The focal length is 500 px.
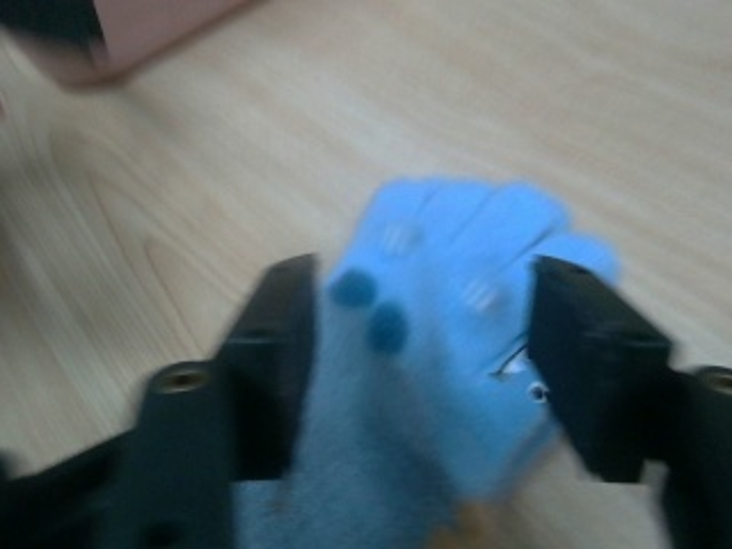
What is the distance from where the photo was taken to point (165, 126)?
0.22m

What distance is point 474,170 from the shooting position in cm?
18.7

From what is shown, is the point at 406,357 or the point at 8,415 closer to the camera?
the point at 406,357

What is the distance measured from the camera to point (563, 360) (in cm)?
8.2

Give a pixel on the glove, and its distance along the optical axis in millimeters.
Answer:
(440,344), 137 millimeters

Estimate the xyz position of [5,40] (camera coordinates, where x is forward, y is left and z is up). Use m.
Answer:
(0.270, 0.194, 0.127)

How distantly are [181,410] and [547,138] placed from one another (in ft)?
0.57

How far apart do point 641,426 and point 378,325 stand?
7.5 cm

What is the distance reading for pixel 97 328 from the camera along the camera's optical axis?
0.558 ft

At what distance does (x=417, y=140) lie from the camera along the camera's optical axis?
0.20 metres

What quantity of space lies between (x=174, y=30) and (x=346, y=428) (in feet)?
0.70

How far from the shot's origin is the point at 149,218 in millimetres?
193

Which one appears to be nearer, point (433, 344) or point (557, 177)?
point (433, 344)

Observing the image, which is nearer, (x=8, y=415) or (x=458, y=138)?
(x=8, y=415)

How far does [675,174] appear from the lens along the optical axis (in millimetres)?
176

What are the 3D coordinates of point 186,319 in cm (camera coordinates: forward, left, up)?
(16.8, 6.0, -1.5)

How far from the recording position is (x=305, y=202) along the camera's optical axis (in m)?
0.19

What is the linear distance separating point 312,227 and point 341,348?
63mm
